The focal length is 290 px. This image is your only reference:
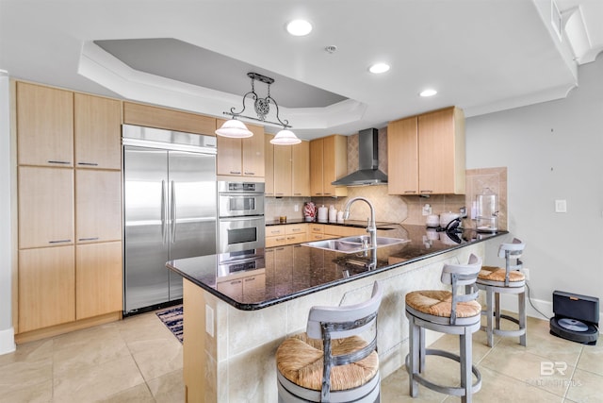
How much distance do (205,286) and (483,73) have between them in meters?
2.73

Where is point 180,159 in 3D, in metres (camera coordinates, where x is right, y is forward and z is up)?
(-1.41, 3.33, 0.48)

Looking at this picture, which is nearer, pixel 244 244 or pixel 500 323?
pixel 500 323

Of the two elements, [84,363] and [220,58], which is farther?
[220,58]

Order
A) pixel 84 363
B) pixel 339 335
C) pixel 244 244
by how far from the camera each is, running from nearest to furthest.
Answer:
pixel 339 335 < pixel 84 363 < pixel 244 244

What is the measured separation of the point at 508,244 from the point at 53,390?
139 inches

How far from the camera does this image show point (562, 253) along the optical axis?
9.32ft

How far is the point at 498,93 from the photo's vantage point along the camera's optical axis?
9.53 feet

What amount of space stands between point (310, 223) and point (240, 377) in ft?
11.8

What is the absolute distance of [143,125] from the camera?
10.2 feet

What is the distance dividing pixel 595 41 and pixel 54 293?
5.38 meters

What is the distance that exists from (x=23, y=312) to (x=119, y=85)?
2.23m

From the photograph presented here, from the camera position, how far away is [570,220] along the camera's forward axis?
2793 mm

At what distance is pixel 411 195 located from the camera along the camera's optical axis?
4.03 meters

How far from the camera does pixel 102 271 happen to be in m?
2.88

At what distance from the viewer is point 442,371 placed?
207 cm

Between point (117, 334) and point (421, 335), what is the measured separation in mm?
2687

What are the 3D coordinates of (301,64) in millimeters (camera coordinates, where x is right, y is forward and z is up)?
(4, 2246, 1075)

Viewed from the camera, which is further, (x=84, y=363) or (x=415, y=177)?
(x=415, y=177)

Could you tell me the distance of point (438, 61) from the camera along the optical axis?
2223 millimetres

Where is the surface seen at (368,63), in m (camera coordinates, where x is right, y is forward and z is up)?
(0.53, 2.25, 1.08)

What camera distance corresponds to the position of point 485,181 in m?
3.32

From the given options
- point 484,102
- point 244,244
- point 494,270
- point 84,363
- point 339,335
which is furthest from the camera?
point 244,244
